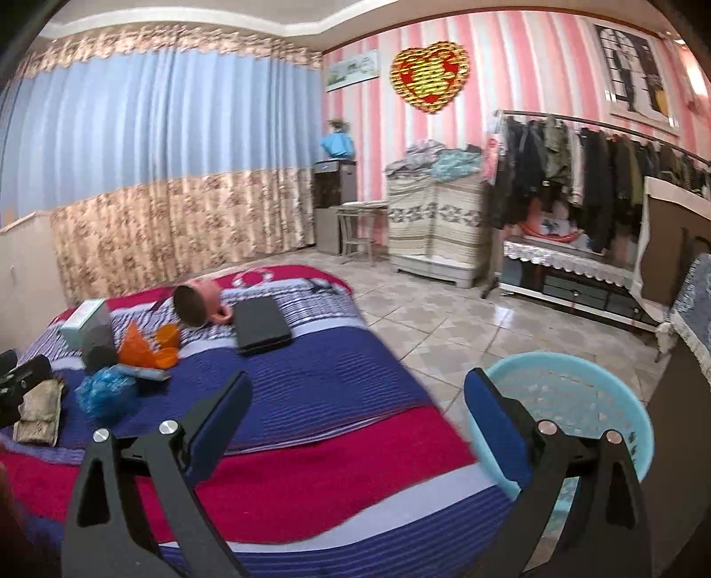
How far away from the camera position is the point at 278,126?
8.042ft

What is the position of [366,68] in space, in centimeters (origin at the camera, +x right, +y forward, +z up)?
(10.8, 225.7, 243.7)

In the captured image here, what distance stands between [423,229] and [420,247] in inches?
5.92

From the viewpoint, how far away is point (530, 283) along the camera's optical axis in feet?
5.418

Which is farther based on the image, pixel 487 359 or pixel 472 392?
pixel 487 359

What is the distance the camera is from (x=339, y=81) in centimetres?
252.5

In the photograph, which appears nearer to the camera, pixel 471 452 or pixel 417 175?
pixel 471 452

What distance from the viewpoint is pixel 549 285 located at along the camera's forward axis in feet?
5.080

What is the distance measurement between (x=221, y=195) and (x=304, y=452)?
2657 mm

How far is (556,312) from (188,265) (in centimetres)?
304.4

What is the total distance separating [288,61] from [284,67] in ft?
0.406

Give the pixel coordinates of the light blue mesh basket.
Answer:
(573,414)

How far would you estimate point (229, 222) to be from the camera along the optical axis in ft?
7.972

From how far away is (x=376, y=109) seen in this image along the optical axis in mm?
2400

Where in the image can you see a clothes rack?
[591,187]

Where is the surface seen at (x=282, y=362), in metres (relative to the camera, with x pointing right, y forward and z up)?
(-0.088, 0.310, -0.083)

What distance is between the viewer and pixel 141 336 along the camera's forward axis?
28.1cm

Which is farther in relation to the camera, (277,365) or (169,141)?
(169,141)

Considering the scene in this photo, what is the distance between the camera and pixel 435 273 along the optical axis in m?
2.038
